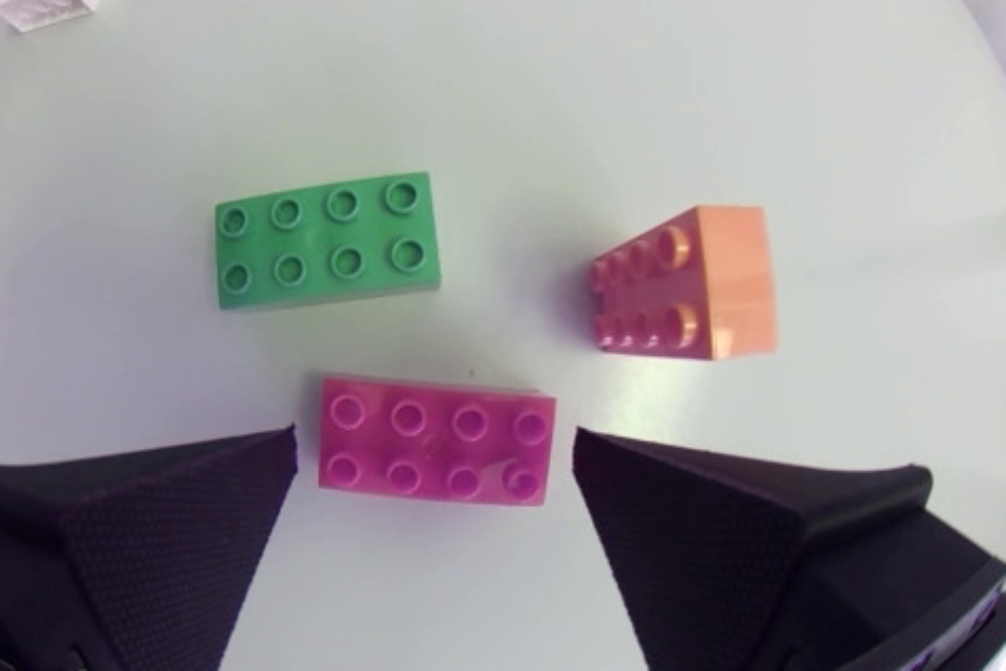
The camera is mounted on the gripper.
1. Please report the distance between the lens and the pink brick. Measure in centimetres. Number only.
12.4
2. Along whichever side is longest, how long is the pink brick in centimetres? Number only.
6.3
